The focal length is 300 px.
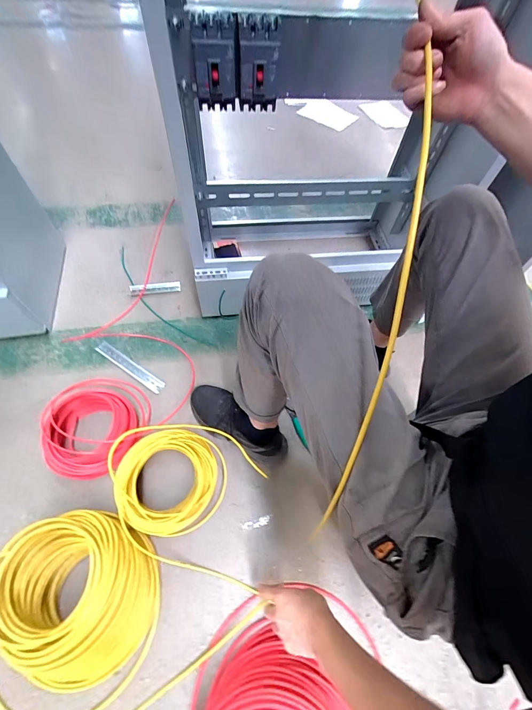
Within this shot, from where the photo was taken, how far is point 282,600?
0.463 m

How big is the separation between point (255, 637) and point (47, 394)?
737 millimetres

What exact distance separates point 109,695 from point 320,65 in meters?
1.227

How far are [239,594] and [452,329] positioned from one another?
2.097 ft

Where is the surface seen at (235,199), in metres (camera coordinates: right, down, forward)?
(-0.086, -0.433, 0.842)

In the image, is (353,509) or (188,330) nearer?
(353,509)

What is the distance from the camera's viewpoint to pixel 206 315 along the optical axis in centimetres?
91.2

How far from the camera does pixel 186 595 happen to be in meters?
0.607

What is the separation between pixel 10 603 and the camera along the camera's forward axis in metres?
0.512

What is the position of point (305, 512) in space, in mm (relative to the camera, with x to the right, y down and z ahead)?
(91, 367, 702)

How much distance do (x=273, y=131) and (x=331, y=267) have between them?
3.589 feet

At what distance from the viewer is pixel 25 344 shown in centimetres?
84.0

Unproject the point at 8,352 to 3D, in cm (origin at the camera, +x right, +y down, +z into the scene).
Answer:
(-70.7, -0.7, 83.0)

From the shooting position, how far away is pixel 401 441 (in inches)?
14.36

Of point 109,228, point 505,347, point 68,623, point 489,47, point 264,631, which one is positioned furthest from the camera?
point 109,228

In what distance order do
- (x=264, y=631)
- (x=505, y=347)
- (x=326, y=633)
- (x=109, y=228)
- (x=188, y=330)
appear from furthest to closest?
(x=109, y=228) > (x=188, y=330) > (x=264, y=631) > (x=505, y=347) > (x=326, y=633)

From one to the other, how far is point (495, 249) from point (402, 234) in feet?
2.149

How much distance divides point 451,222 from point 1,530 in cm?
103.6

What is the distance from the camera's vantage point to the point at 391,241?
3.367 ft

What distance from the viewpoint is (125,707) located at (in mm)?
521

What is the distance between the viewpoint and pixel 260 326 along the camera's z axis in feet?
1.292

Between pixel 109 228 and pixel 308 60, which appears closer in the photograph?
pixel 308 60

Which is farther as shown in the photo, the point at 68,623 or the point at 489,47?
the point at 68,623
